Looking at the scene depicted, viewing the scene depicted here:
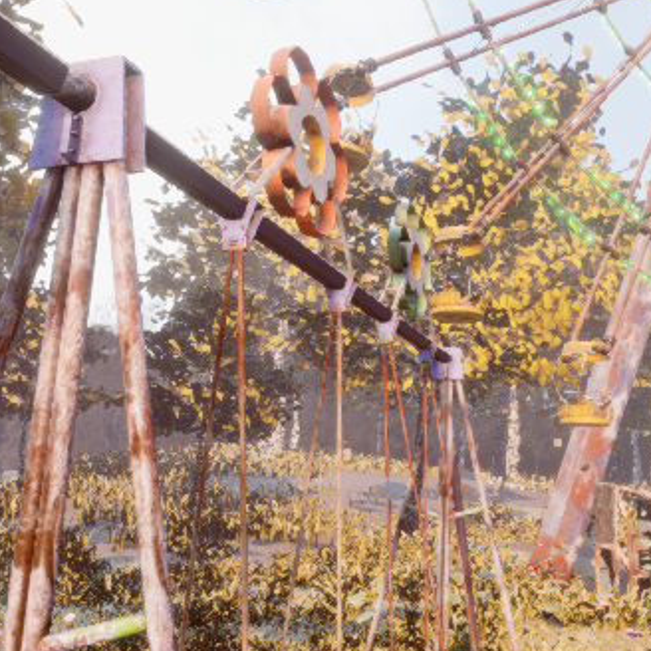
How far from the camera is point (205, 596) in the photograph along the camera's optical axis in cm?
1805

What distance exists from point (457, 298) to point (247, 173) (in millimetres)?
14589

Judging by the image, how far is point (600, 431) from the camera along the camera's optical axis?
2279cm

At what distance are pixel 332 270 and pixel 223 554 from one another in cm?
2410

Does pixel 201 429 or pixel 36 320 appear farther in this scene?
pixel 36 320

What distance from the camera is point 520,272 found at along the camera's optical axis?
1128 inches

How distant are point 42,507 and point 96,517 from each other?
1350 inches

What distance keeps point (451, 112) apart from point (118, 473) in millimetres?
39563

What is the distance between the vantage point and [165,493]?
37.1 metres

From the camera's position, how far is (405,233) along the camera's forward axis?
6.35 meters

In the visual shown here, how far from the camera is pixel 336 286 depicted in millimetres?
4731

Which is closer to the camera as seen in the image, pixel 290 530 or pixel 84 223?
pixel 84 223

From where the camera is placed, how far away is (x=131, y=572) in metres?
22.3

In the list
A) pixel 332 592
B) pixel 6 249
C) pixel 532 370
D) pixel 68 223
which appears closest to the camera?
pixel 68 223

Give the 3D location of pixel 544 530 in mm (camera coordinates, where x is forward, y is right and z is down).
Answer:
(22744, 8398, 7840)

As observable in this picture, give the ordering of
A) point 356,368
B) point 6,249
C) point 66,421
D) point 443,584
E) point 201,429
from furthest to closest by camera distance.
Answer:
point 6,249 > point 201,429 > point 356,368 > point 443,584 > point 66,421

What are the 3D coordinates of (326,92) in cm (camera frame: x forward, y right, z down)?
(472, 5, -167)

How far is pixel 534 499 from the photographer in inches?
1855

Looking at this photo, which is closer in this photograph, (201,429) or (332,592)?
(332,592)

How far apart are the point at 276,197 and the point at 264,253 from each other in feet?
190

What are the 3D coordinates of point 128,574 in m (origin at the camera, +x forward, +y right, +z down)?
(21.84, -6.21, 8.19)

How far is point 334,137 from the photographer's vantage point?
483 cm

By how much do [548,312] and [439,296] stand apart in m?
13.2
